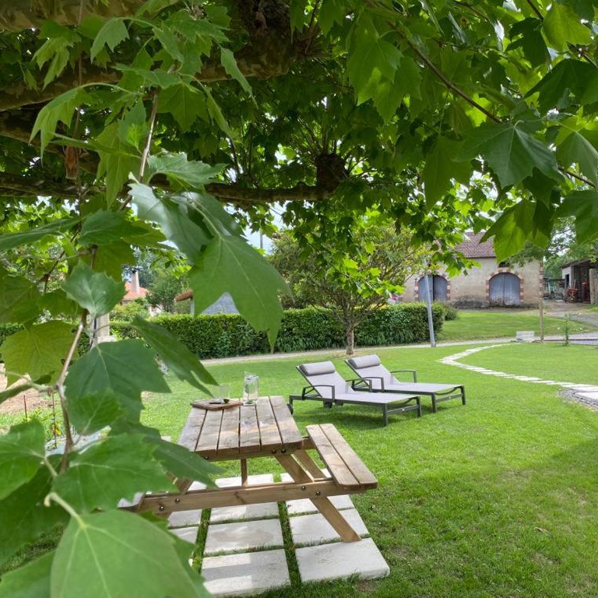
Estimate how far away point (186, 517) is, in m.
4.64
